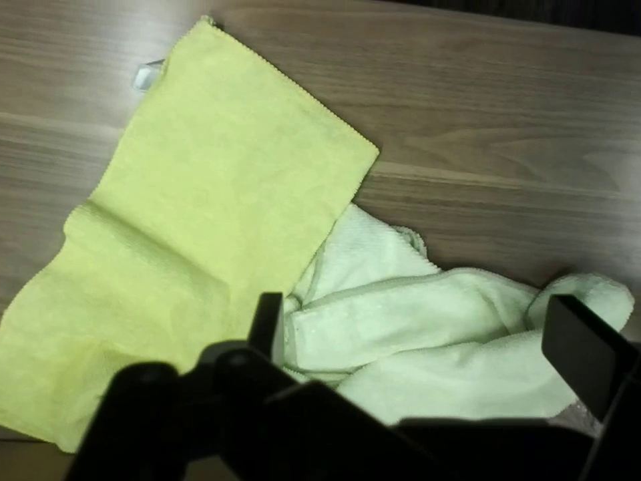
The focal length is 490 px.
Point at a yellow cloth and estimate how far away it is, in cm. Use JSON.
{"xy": [197, 229], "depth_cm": 35.8}
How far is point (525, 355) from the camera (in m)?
0.350
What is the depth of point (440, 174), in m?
0.356
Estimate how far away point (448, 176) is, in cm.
35.7
